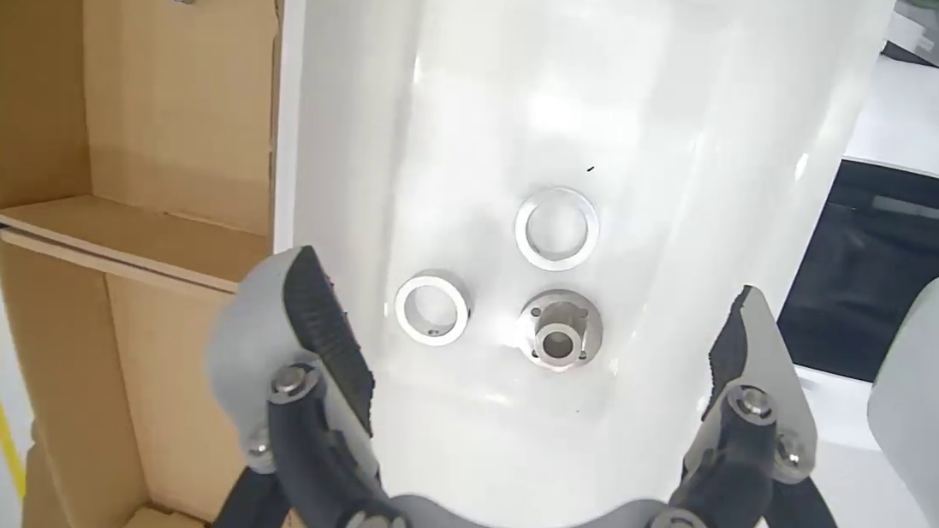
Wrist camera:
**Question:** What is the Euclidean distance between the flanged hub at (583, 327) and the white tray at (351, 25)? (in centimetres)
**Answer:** 22.6 centimetres.

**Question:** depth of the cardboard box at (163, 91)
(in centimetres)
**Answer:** 26.0 centimetres.

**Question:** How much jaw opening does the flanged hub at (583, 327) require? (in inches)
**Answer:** 2.2 inches.

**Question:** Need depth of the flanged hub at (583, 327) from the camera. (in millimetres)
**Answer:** 254 millimetres.

